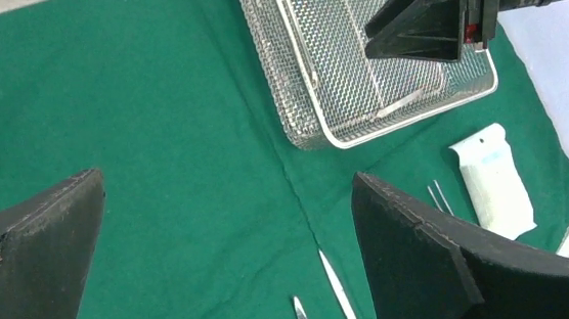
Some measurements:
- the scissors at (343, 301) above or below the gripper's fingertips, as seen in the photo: below
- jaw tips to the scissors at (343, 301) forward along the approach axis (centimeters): 7.6
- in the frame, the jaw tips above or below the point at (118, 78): below
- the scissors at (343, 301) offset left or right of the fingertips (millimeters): right: 120
